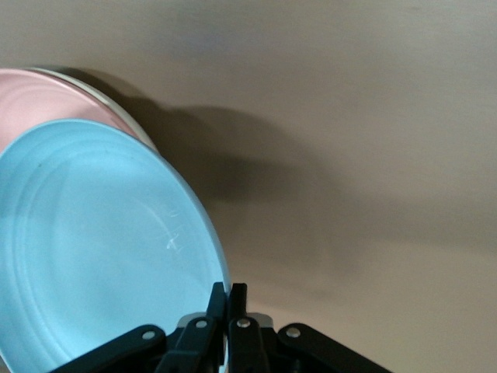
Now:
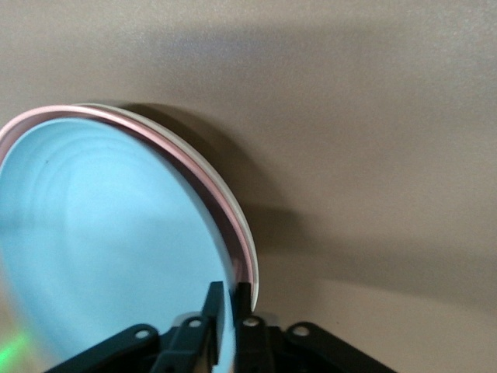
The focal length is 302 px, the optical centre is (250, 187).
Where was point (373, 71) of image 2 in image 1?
[238, 41]
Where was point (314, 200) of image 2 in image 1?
[213, 142]
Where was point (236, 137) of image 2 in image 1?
[151, 93]
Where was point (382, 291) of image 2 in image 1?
[270, 211]
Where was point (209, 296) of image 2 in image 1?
on the gripper
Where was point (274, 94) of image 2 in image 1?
[174, 59]
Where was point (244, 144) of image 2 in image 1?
[158, 99]
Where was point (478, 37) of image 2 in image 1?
[299, 19]
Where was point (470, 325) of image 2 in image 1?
[329, 233]
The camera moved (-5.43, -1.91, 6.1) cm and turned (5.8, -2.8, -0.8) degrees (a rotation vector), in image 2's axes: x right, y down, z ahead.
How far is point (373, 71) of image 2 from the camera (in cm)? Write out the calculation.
Same point in image 1: (238, 41)
Lens distortion: small
Corrected for the turn = (238, 41) rotated by (-5.8, 2.8, 0.8) degrees = (255, 77)
Parallax in x = 255 - 373 = -118 px
Pixels from centre = 255 - 250 = 5 px
Depth = (focal length * move right - pixels from centre * move ahead) / parallax = (302 * (-5.43) - 5 * 6.1) / (-118) = (-1639.86 - 30.5) / (-118) = -1670.36 / (-118) = 14.2 cm
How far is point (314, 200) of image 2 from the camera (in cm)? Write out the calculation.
Same point in image 1: (213, 142)
Lens distortion: small
Corrected for the turn = (213, 142) rotated by (-5.8, 2.8, 0.8) degrees = (229, 173)
Parallax in x = 229 - 314 = -85 px
Pixels from centre = 229 - 250 = -21 px
Depth = (focal length * move right - pixels from centre * move ahead) / parallax = (302 * (-5.43) - (-21) * 6.1) / (-85) = (-1639.86 - (-128.1)) / (-85) = -1511.76 / (-85) = 17.8 cm
